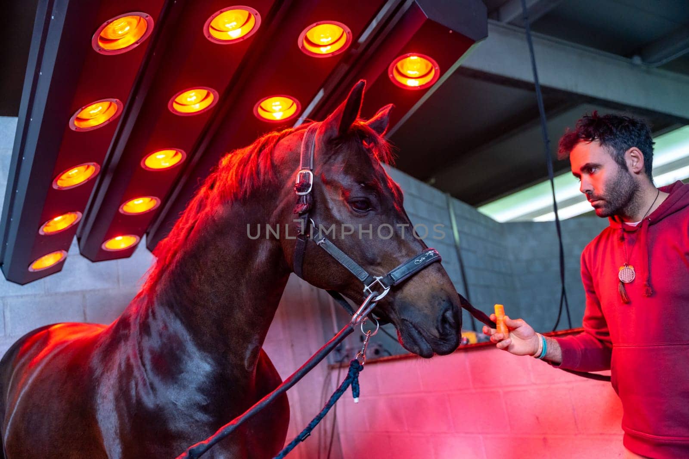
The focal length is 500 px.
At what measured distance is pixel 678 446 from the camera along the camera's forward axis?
1042 millimetres

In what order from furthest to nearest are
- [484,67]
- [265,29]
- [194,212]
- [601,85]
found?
[601,85], [484,67], [265,29], [194,212]

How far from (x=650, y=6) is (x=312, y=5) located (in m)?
3.07

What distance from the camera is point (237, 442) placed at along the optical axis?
1.21 metres

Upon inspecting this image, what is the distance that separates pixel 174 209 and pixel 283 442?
1478 millimetres

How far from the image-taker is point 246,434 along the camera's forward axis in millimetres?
1269

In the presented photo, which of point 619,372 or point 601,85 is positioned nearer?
point 619,372

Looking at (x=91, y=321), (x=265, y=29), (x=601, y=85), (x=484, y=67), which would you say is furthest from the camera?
(x=601, y=85)

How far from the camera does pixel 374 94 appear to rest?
2061 mm

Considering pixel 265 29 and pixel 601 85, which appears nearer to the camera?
pixel 265 29

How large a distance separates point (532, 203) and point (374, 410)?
5.75 meters

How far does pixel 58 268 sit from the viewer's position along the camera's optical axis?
2.53 meters

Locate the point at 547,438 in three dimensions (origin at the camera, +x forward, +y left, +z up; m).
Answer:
(1.75, -0.71, -0.73)

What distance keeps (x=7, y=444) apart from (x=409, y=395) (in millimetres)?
1539

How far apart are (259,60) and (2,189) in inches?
63.9

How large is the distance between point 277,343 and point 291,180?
180 centimetres

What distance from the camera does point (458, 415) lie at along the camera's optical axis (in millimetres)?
2051

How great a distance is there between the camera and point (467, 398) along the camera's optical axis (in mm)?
2018

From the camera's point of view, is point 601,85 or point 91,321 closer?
point 91,321

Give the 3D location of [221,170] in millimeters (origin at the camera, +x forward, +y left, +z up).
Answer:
(1394, 338, 163)

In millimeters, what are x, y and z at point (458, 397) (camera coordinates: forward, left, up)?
(2053, -465, -685)

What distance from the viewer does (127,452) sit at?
1207 mm

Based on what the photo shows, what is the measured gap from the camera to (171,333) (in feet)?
4.18
